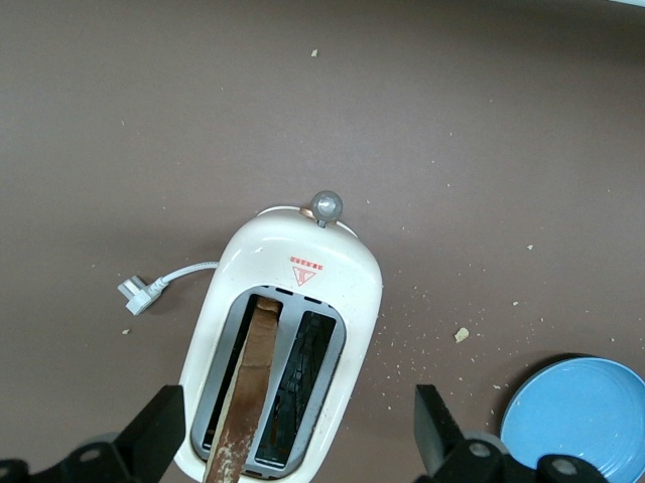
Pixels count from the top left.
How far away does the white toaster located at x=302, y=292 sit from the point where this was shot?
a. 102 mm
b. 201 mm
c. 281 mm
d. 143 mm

c.

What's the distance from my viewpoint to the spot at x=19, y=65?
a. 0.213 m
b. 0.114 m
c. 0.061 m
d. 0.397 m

d.

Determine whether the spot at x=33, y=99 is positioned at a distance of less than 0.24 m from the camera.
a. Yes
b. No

b.

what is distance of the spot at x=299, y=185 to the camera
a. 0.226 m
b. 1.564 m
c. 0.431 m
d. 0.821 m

c.

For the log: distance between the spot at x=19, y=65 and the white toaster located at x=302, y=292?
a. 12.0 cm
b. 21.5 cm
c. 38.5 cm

c.

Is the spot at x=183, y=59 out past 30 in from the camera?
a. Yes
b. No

b.

